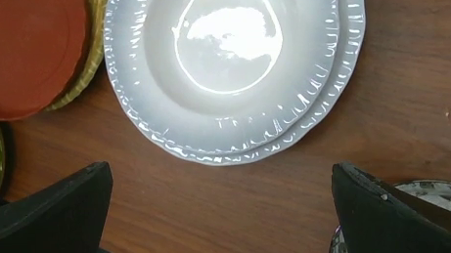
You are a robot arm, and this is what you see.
Relative to the gripper, is the white plate near (235, 28) on the left?
=> no
would 10 centimeters of forward travel leave the gripper short of the white plate near (235, 28)
=> yes
